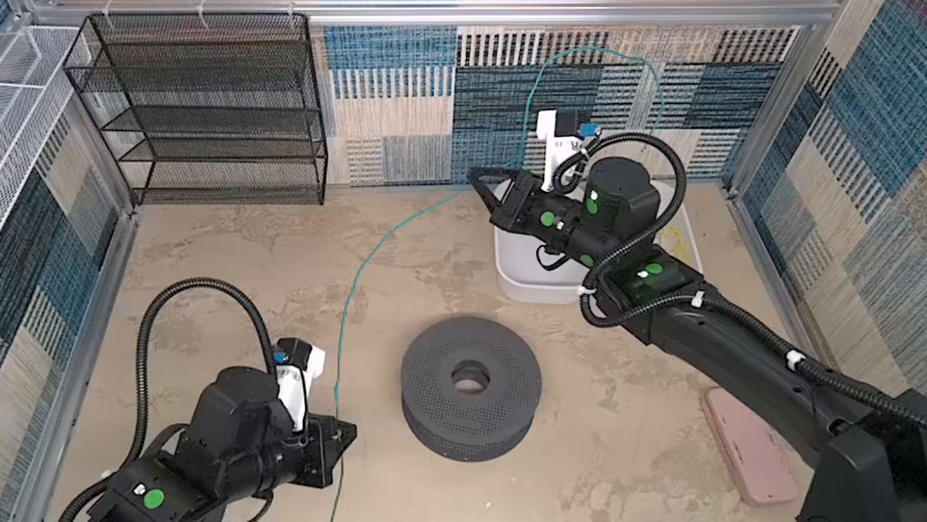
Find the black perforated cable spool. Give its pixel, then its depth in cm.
(491, 423), 86.1 cm
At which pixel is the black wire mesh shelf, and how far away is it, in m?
(189, 109), 1.127 m
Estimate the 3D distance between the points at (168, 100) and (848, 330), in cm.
117.4
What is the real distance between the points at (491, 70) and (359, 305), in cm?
45.9
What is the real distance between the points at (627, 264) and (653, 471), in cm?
40.7
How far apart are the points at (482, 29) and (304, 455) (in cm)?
72.3
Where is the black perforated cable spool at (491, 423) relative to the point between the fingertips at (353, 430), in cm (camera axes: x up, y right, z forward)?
-2.6, 17.5, 12.8
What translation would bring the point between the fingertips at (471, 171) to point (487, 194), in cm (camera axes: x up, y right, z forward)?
-3.1, 1.6, -2.6
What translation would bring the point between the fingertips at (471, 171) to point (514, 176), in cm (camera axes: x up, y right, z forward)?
-1.2, 4.3, -5.4
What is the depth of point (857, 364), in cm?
95.8
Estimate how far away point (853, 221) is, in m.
0.965
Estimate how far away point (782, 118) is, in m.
1.140
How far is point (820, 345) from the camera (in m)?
1.050
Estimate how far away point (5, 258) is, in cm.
89.6
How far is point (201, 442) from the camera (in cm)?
54.2
